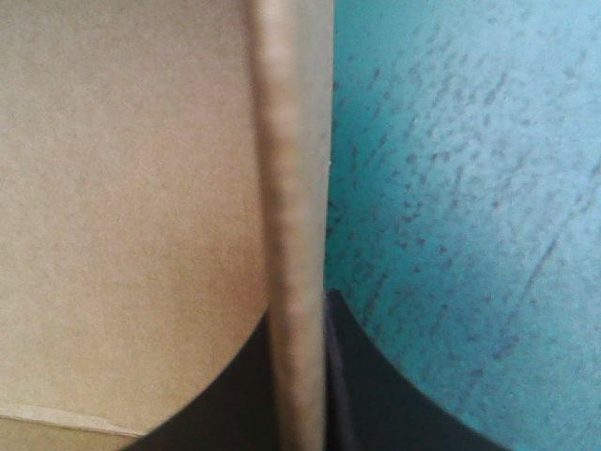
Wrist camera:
is the point at (561, 122) more distant from the lens than the point at (283, 435)
[A] No
[B] Yes
B

what is distance of the point at (561, 271) to the camera
[A] 0.39 m
[B] 0.18 m
B

Estimate how far the point at (561, 271) lies from the point at (438, 256) in the physical scene.
[A] 0.08 m
[B] 0.05 m
B

